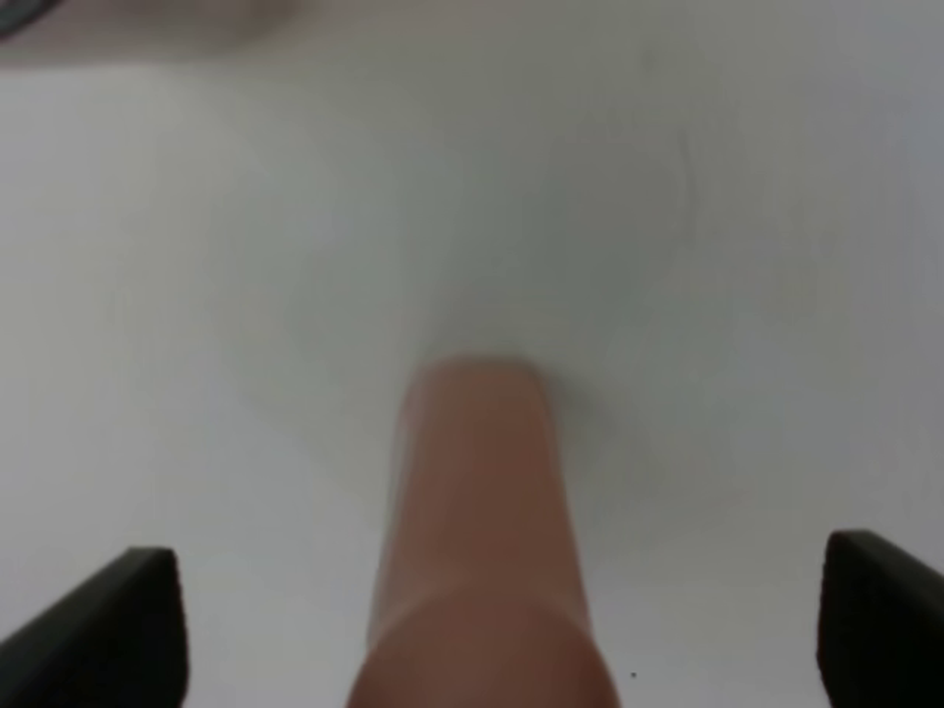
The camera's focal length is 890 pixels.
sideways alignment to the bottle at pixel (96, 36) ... left: 6.7 centimetres
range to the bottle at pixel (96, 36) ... 14.9 centimetres
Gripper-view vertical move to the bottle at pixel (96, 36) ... up
